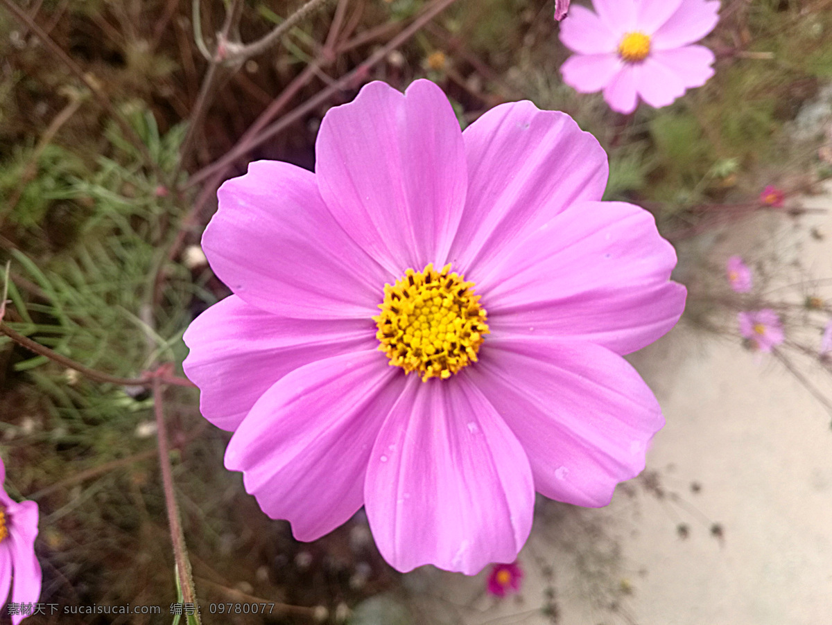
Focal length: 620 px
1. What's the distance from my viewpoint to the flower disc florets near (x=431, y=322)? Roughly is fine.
9 centimeters.
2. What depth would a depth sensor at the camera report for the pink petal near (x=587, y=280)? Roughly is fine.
8 centimeters.
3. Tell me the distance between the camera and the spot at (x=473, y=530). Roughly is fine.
8 centimeters.
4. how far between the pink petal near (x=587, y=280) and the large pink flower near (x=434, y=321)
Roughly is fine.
2 centimeters.
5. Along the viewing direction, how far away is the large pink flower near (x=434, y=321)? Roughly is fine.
9 centimeters.
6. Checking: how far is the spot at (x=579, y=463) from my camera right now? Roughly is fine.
8 centimeters.
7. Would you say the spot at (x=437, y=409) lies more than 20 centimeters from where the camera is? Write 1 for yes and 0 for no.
0
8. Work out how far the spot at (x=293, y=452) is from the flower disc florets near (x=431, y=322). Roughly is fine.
3 centimeters.
